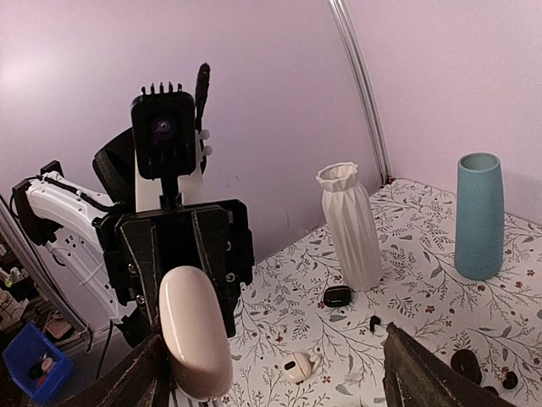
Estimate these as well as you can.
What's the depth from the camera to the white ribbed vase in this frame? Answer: 17.7in
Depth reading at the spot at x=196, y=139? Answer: 6.4in
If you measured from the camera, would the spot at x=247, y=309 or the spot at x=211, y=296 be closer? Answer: the spot at x=211, y=296
